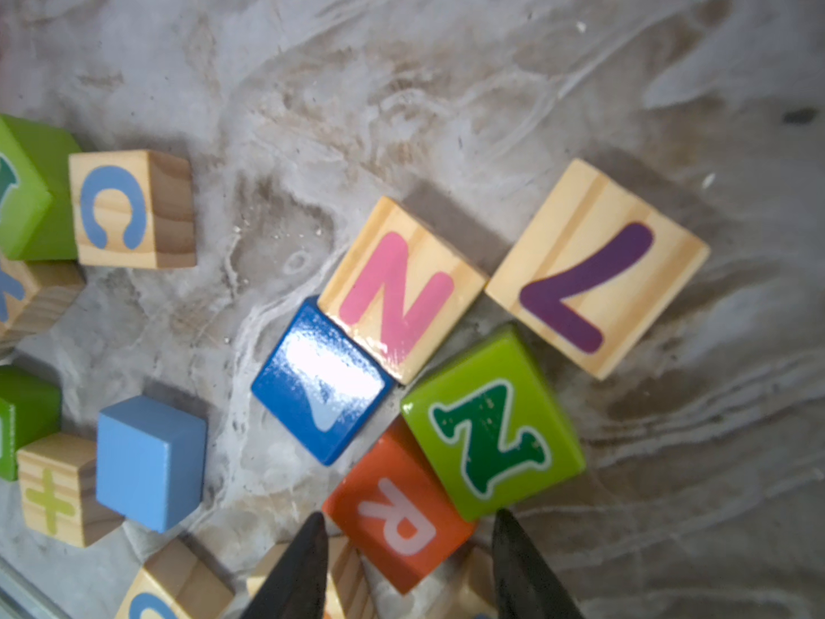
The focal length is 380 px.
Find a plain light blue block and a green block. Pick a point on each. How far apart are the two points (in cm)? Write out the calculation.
Plain light blue block: pixel (152, 441), depth ~ 11.2 cm
Green block: pixel (492, 429), depth ~ 7.8 cm
Gap in the image plane ~ 9.4 cm
Depth gap = 11.2 - 7.8 = 3.4 cm
Total distance = sqrt(gap in the image plane**2 + depth gap**2) = sqrt(9.4**2 + 3.4**2) = 10.0 cm
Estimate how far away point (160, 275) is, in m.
0.122
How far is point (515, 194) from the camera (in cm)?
8.9
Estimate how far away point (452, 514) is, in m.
0.088
